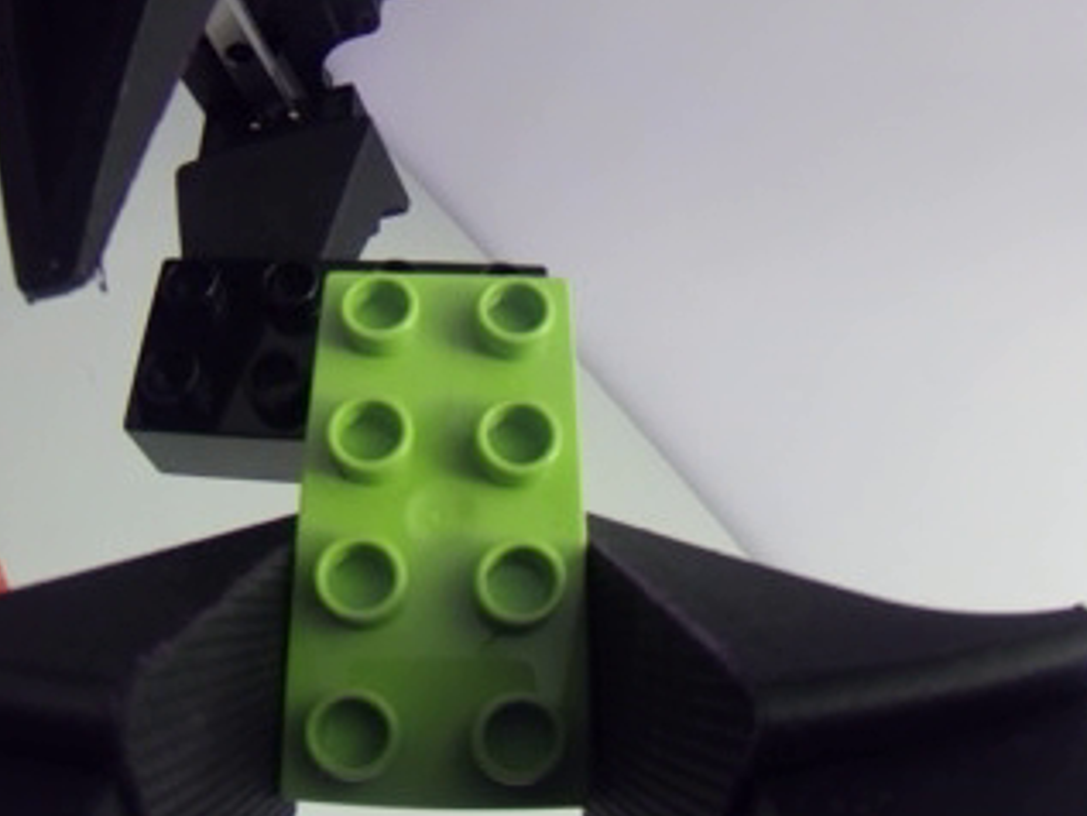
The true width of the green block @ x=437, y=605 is 3 cm.
